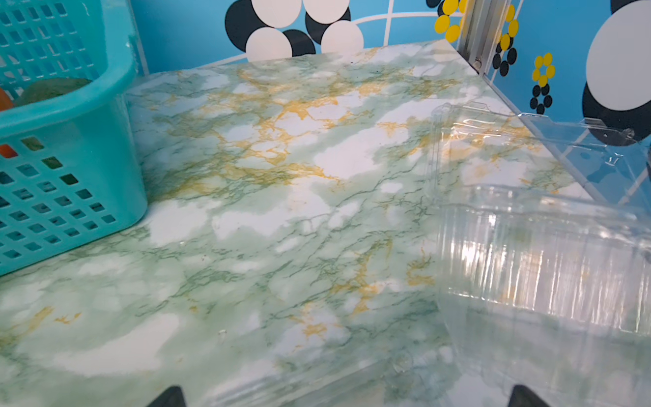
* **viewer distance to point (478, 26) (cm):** 44.3
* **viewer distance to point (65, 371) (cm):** 17.7
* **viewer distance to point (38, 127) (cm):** 15.1
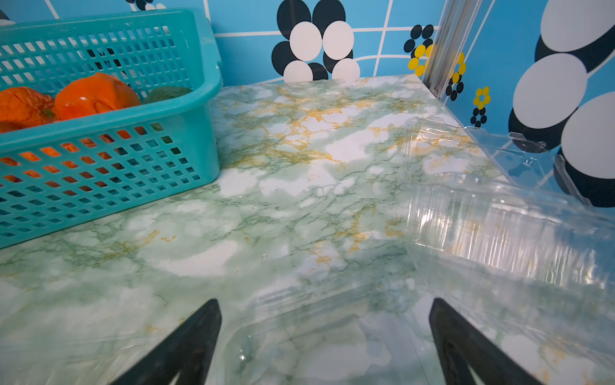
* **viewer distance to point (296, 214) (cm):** 21.9
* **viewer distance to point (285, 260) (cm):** 18.9
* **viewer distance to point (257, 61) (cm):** 38.6
